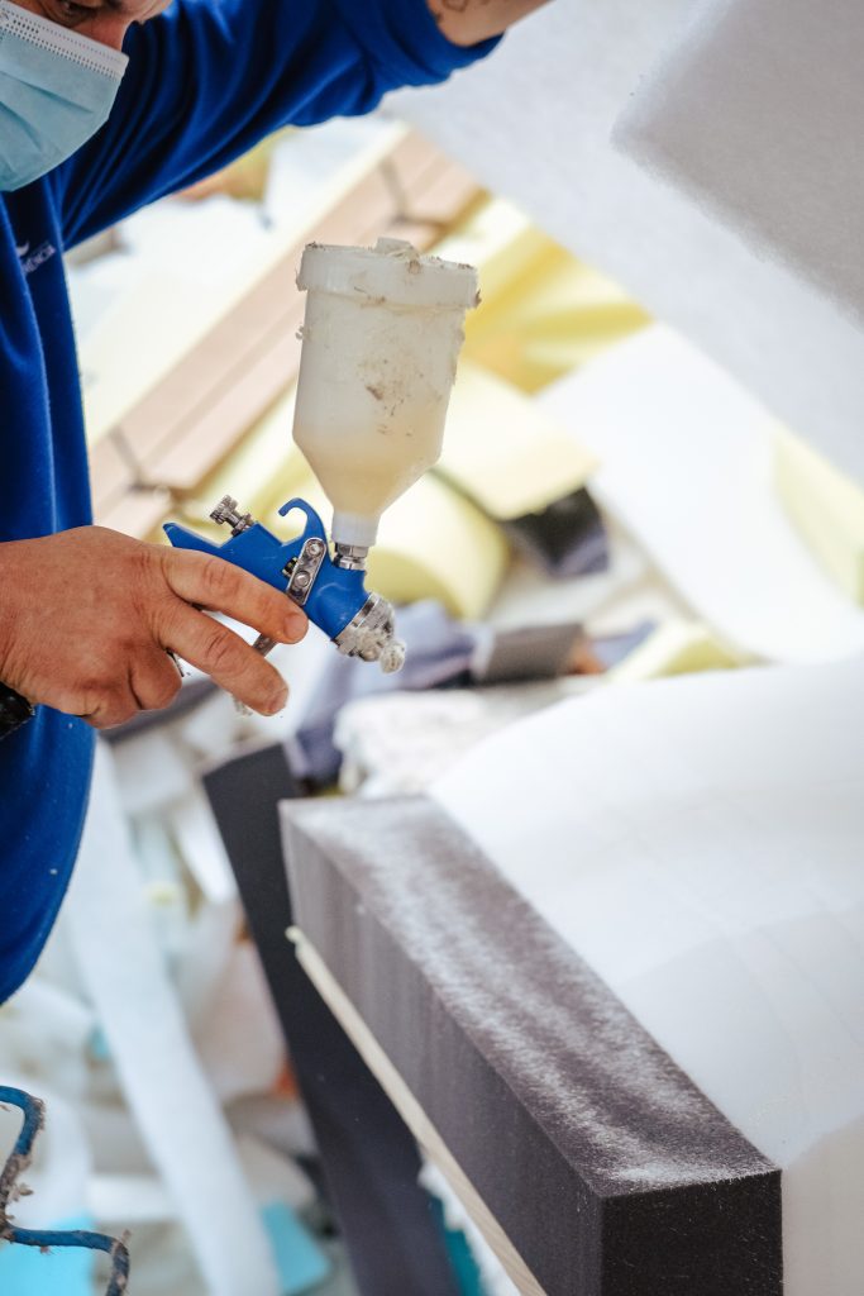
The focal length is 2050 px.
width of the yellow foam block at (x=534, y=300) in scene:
24 centimeters
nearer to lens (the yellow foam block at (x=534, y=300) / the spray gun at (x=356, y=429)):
the spray gun
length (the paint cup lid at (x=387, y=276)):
10 centimeters
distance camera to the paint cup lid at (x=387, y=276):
117 centimeters
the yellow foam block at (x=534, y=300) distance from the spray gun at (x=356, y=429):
155 centimeters
